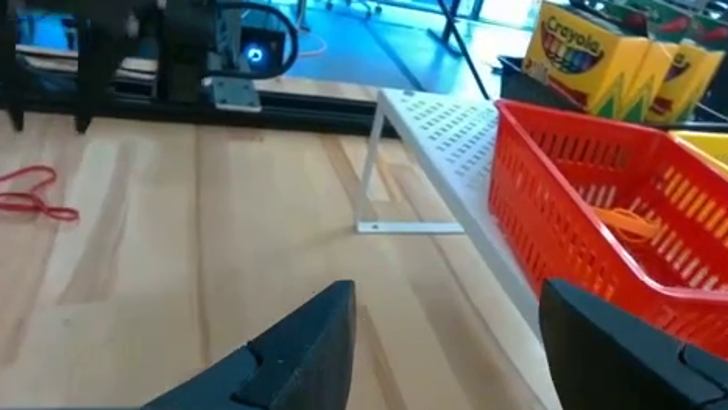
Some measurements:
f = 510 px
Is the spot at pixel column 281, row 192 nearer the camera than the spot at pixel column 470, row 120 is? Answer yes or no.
No.
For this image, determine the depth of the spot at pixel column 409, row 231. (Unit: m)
0.492 meters.
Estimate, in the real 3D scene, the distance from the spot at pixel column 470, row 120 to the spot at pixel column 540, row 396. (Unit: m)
0.212 meters.
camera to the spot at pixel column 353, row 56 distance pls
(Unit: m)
3.242 meters.
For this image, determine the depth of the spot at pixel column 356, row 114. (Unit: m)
0.674 meters.
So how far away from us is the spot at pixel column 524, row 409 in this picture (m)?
0.336 meters.
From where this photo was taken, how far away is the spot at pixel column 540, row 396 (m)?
0.348 meters.
